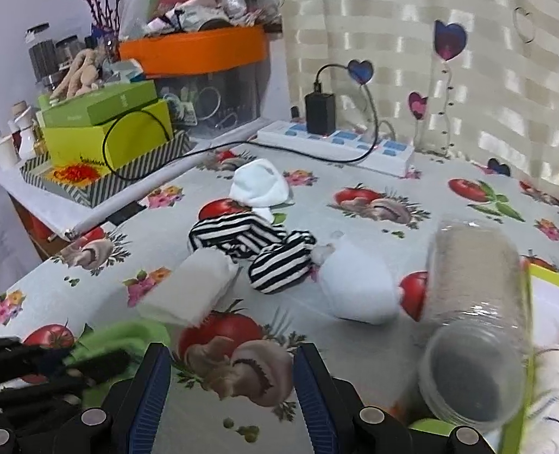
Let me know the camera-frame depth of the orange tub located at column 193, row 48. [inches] 19.4
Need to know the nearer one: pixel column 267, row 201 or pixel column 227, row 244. pixel column 227, row 244
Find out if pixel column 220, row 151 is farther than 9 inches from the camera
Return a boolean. True
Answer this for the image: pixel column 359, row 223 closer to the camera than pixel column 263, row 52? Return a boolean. True
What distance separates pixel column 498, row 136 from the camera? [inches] 17.6
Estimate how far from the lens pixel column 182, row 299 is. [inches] 9.2
